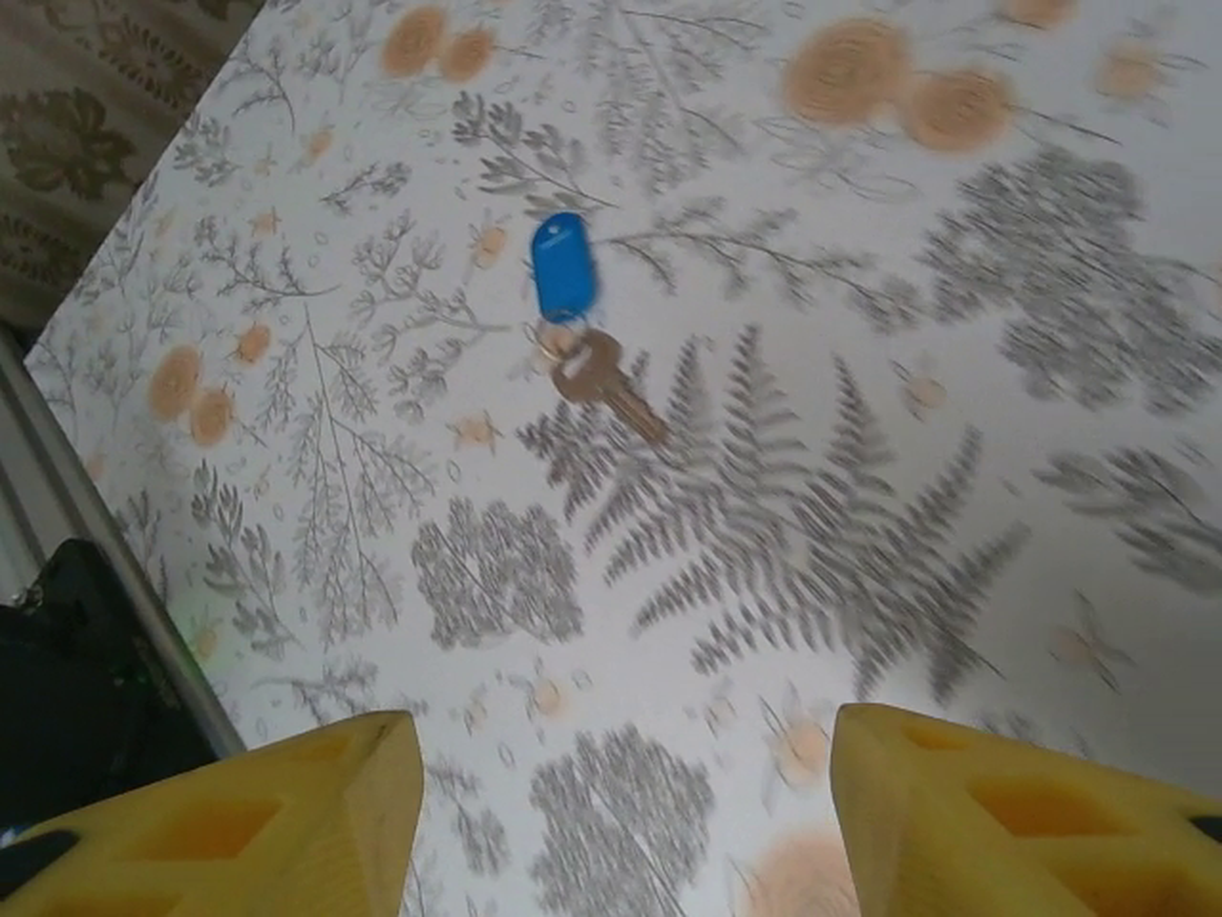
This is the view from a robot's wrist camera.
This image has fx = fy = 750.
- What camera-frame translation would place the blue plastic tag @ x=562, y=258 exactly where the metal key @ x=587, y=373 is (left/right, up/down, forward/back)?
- Right: 1.0 centimetres, down: 4.4 centimetres, back: 1.5 centimetres.
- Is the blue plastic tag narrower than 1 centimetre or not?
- No.
